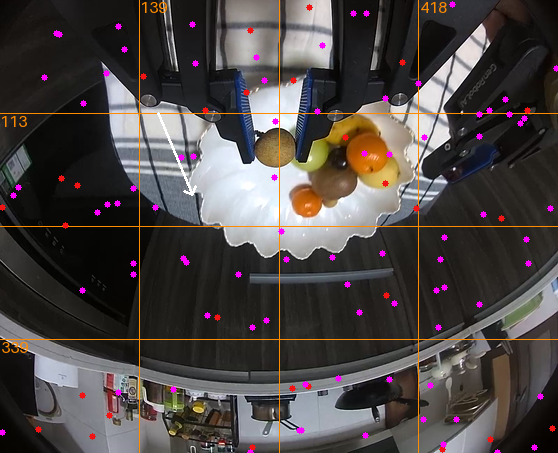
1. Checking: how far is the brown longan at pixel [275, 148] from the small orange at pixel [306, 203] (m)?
0.206
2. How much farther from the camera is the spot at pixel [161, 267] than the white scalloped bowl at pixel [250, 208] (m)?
0.376
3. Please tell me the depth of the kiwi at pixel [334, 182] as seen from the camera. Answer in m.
0.265
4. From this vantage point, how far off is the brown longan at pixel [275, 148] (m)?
0.110
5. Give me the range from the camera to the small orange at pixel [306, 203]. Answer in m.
0.310
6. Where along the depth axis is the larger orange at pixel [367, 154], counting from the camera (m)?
0.200
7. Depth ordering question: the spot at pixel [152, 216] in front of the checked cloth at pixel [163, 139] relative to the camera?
No
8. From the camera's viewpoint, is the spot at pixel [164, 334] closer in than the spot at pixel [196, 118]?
No
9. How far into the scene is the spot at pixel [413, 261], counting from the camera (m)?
0.820
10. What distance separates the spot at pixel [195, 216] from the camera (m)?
0.381
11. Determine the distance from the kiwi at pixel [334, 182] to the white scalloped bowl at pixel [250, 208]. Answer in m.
0.137
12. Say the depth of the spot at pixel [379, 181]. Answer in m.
0.244
